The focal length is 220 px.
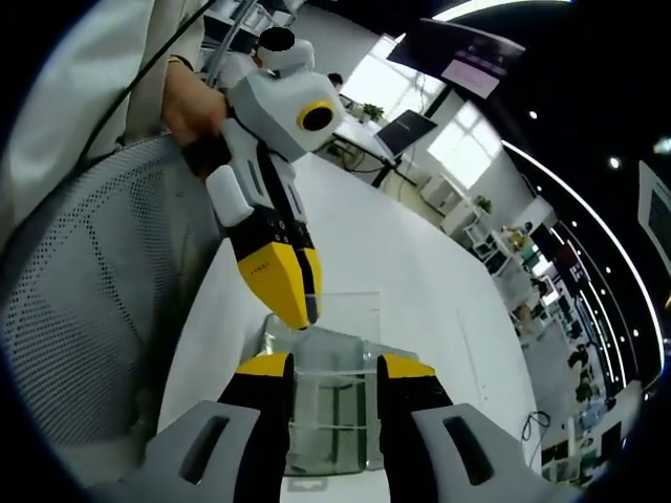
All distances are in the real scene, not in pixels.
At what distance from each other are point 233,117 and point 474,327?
699mm

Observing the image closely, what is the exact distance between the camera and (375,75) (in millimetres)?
3246

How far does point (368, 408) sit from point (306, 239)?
0.189m

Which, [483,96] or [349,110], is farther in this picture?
[349,110]

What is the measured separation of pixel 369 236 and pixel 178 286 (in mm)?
416

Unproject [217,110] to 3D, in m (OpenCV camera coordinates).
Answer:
(-0.079, -0.098, 0.109)

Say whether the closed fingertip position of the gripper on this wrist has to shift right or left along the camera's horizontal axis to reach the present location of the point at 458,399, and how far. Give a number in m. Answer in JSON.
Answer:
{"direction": "right", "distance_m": 0.236}

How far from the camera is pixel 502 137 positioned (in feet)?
11.830

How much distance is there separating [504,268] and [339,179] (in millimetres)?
2044

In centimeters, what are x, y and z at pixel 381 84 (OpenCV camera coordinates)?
(88.7, -341.0, 335.4)

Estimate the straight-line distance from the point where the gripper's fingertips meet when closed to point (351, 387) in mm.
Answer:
133

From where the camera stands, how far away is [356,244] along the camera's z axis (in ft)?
1.541

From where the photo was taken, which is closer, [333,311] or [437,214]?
[333,311]

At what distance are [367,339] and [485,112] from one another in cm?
572.7

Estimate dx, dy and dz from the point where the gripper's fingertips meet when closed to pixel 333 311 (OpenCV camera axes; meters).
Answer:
(-0.005, -0.030, 0.000)

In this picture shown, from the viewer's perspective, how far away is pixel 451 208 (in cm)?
424.5

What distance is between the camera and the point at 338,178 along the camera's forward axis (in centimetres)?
66.4

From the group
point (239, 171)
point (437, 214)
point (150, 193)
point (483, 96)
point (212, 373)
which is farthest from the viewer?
point (437, 214)

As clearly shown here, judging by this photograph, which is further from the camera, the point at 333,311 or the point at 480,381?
the point at 480,381

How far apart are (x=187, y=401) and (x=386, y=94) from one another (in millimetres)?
4872

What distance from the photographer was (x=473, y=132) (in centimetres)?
371.1

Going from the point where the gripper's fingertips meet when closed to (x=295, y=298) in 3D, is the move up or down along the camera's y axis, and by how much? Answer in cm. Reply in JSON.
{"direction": "up", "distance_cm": 4.0}

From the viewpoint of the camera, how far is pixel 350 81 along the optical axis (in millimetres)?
3350

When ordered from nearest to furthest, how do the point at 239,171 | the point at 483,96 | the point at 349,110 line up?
the point at 239,171
the point at 483,96
the point at 349,110

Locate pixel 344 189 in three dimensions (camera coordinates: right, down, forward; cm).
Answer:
(2.4, -19.8, 63.1)

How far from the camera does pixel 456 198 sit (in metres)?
4.104

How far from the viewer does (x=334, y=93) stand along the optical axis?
126 mm
